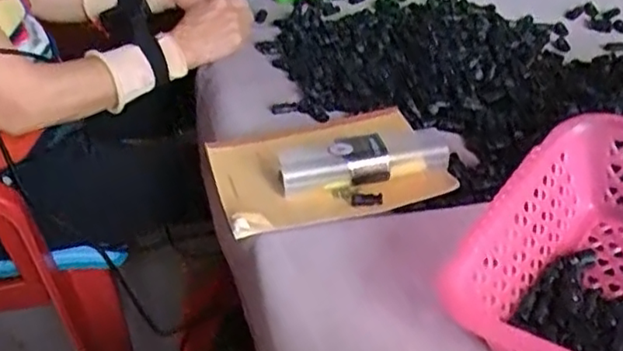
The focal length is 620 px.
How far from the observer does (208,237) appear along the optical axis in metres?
0.844

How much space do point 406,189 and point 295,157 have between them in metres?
0.105

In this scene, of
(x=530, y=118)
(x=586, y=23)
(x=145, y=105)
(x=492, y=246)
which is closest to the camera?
(x=492, y=246)

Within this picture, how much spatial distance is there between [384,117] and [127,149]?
1.070ft

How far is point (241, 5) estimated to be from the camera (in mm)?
770

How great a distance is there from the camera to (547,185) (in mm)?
452

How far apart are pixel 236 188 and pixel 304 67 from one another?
23.2 cm

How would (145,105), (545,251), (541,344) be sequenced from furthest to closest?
(145,105), (545,251), (541,344)

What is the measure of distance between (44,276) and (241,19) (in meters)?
0.393

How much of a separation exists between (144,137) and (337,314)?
16.00 inches

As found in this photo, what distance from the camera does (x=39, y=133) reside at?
67.1cm

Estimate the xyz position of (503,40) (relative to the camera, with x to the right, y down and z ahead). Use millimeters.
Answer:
(236, -165, 760)

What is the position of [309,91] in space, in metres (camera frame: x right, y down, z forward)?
(-0.002, -0.095, 0.695)

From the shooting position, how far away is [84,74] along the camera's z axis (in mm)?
658

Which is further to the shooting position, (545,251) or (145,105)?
(145,105)

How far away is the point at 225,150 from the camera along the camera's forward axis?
0.600 metres

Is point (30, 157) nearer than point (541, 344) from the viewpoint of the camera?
No

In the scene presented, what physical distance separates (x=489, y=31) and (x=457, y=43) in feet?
0.212

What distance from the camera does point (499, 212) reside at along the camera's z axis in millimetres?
423

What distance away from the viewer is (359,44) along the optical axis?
30.03 inches

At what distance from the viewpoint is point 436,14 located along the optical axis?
2.572 feet

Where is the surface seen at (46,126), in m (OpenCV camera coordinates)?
(-0.283, -0.053, 0.663)

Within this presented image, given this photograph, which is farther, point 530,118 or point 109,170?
point 109,170
